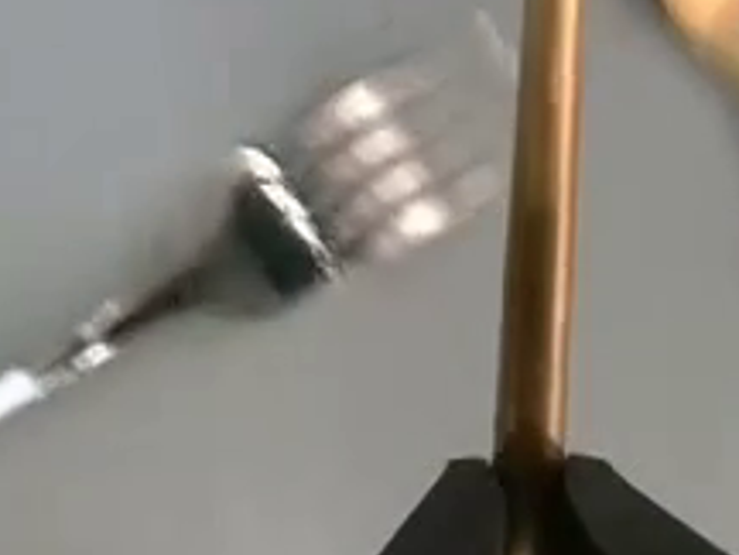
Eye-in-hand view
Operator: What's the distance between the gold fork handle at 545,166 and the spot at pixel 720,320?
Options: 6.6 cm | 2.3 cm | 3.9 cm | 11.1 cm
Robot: 6.6 cm
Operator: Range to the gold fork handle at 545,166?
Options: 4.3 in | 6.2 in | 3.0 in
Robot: 4.3 in
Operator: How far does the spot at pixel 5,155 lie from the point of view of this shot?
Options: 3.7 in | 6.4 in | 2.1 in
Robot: 6.4 in
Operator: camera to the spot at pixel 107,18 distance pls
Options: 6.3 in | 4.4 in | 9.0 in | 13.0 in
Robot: 6.3 in
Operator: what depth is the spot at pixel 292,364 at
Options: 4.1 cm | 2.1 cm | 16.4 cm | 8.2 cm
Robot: 16.4 cm
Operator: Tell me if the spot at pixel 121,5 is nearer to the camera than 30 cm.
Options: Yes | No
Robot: Yes
